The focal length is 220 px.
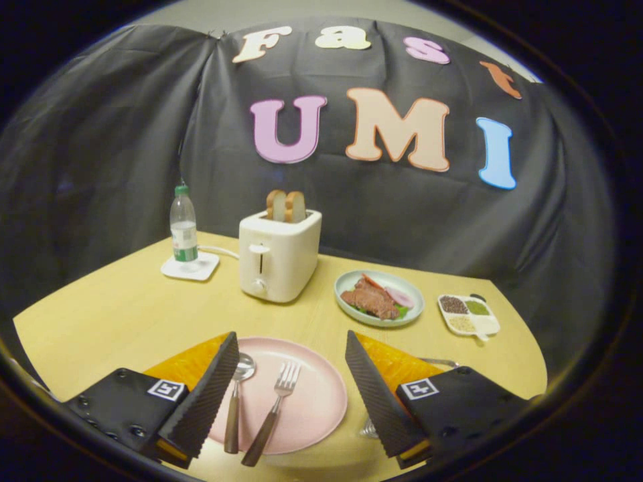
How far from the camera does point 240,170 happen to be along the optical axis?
763 millimetres

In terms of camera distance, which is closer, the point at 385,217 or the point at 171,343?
the point at 171,343

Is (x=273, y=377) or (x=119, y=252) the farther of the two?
(x=119, y=252)

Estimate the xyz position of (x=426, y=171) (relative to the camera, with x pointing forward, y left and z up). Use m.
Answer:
(0.604, -0.334, 0.250)

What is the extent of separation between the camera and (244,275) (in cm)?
41.2

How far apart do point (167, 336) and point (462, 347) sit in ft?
1.745

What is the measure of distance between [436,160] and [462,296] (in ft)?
1.523

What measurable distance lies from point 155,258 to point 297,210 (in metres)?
0.444

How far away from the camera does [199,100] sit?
2.260 feet

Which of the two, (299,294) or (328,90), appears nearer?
(299,294)

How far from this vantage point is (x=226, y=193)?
0.811 meters

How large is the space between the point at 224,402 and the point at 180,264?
40.9cm

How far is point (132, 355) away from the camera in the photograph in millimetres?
193

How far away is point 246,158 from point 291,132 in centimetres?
20.5

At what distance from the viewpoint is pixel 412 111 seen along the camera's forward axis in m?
0.545

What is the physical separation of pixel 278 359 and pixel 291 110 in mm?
817

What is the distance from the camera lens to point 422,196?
632mm

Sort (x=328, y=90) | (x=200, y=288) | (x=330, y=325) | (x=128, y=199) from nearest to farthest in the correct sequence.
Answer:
(x=330, y=325)
(x=200, y=288)
(x=328, y=90)
(x=128, y=199)

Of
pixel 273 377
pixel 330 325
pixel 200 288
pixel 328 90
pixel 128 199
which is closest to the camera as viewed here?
pixel 273 377

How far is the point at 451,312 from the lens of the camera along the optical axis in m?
0.394

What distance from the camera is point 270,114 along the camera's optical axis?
661mm

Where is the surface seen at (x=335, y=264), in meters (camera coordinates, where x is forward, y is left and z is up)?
(0.631, -0.040, -0.078)

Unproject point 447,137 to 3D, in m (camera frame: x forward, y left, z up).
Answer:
(0.544, -0.417, 0.382)
